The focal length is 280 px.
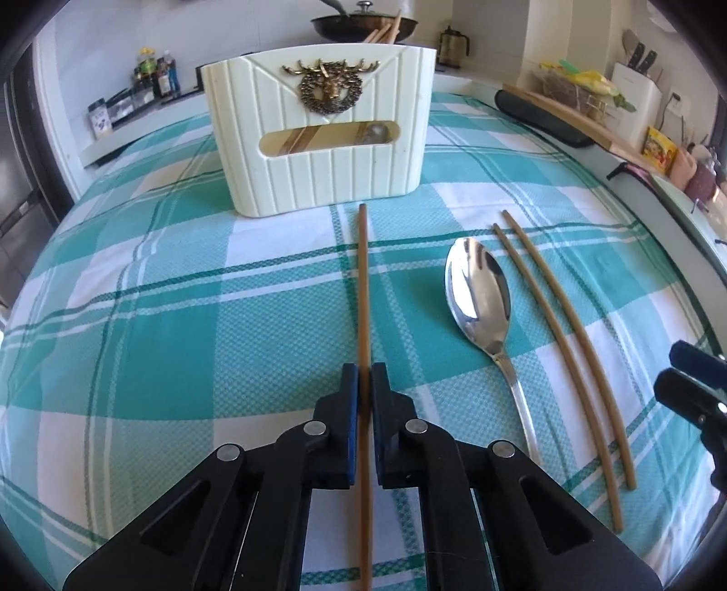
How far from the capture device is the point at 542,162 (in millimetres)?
296

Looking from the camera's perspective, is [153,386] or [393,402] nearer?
[393,402]

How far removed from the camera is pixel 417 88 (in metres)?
0.14

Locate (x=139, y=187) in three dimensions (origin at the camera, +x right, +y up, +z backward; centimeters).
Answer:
(-29.0, 14.8, -25.9)

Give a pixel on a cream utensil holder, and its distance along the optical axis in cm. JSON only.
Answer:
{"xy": [318, 137], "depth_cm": 16.0}

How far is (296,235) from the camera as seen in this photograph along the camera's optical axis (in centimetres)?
18.5

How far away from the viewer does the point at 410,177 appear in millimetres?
205

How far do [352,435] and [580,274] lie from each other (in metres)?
0.20

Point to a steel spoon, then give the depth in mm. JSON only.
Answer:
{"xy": [480, 296], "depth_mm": 136}

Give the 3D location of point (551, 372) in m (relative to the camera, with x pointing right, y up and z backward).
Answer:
(0.104, -0.039, -0.124)

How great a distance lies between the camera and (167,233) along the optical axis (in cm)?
19.2

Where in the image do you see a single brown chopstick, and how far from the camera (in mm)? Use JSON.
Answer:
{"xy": [362, 282], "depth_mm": 156}

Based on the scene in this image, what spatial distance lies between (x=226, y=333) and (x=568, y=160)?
1.591 ft

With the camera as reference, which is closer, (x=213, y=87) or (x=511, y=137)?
(x=213, y=87)

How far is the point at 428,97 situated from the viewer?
15.7 cm

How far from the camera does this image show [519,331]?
14.0 centimetres

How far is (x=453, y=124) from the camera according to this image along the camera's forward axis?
36.0 centimetres

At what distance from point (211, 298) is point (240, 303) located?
0.069ft

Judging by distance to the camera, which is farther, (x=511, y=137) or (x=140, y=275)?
(x=511, y=137)

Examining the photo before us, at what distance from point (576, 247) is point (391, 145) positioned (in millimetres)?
179
